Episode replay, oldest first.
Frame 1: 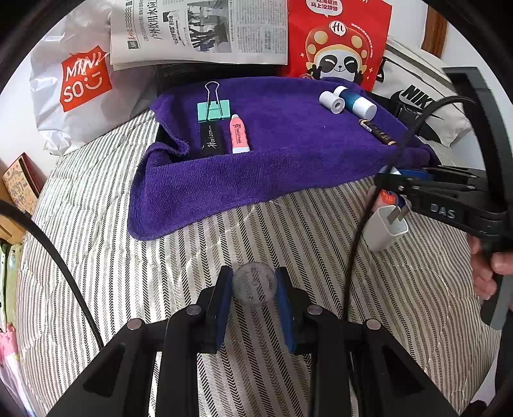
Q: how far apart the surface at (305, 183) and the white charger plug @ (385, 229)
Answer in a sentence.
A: Measured point to point, the surface at (305, 183) and the white charger plug @ (385, 229) are 7.6 cm apart.
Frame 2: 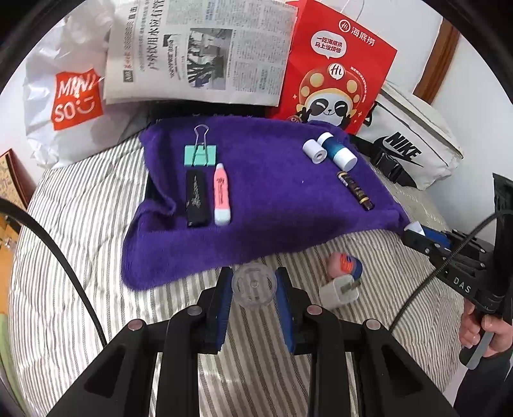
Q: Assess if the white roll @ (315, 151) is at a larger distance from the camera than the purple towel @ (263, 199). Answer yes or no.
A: yes
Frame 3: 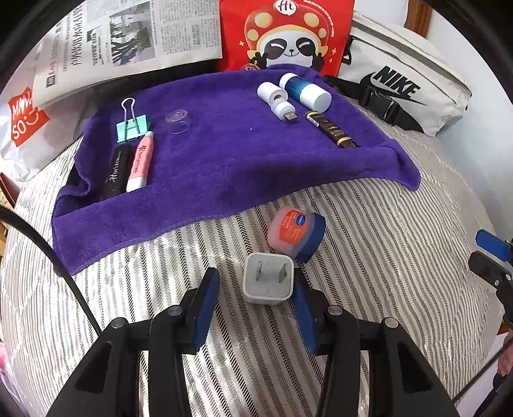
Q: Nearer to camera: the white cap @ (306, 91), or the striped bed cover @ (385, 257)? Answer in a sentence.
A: Comparing how far the white cap @ (306, 91) and the striped bed cover @ (385, 257) are from the camera, the nearer is the striped bed cover.
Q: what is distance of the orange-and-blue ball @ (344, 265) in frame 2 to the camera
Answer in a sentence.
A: The orange-and-blue ball @ (344, 265) in frame 2 has a depth from the camera of 18.4 cm.
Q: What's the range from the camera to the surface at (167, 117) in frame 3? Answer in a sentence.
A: The distance from the camera to the surface at (167, 117) in frame 3 is 18.4 cm.
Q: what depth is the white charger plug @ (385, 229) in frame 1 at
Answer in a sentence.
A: The estimated depth of the white charger plug @ (385, 229) in frame 1 from the camera is 11.8 cm.
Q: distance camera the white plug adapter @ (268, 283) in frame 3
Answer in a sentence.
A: The camera is separated from the white plug adapter @ (268, 283) in frame 3 by 10.7 cm.
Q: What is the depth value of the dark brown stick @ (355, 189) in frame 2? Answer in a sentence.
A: Relative to the camera, the dark brown stick @ (355, 189) in frame 2 sits at a depth of 27.4 cm.
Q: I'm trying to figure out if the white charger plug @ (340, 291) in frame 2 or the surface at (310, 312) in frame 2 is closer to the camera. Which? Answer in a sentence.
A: The white charger plug @ (340, 291) in frame 2 and the surface at (310, 312) in frame 2 differ in depth, and the closer of them is the surface at (310, 312) in frame 2.
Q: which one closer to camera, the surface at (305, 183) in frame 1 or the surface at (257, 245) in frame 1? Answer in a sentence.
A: Between the surface at (305, 183) in frame 1 and the surface at (257, 245) in frame 1, the one closer to the camera is the surface at (257, 245) in frame 1.
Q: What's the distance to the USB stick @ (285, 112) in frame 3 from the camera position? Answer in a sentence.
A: Measured from the camera, the USB stick @ (285, 112) in frame 3 is 19.8 cm away.
